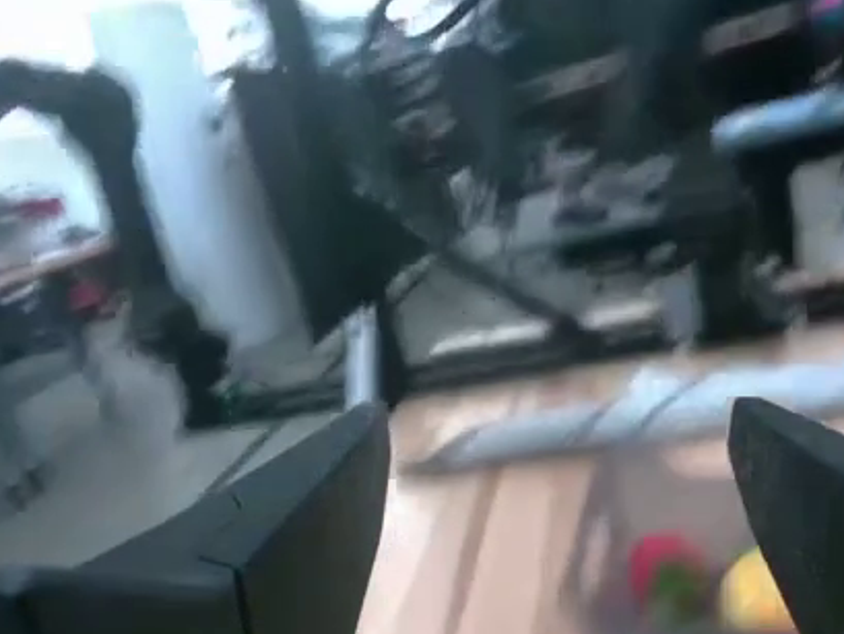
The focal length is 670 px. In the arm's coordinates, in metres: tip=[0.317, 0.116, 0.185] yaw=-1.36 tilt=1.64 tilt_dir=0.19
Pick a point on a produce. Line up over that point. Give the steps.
Produce: at (692, 579)
Where the gripper would land: below the image
Gap right in the image ~ 0.050 m
Gap up in the image ~ 0.174 m
Image right, in the arm's axes = (cos(yaw), sin(yaw)) = (cos(-1.36), sin(-1.36)) = (0.209, -0.978)
Image up, in the arm's axes = (-sin(yaw), cos(yaw)) = (0.978, 0.209)
Move = gap right * image right + gap up * image up = 0.050 * (0.209, -0.978) + 0.174 * (0.978, 0.209) = (0.181, -0.013) m
New position = tip + move = (0.317, 0.116) + (0.181, -0.013) = (0.498, 0.103) m
Distance to move = sqrt(0.181**2 + (-0.013)**2) = 0.181 m
Lined up before the move (within 0.02 m)? 0.181 >= 0.02, so no
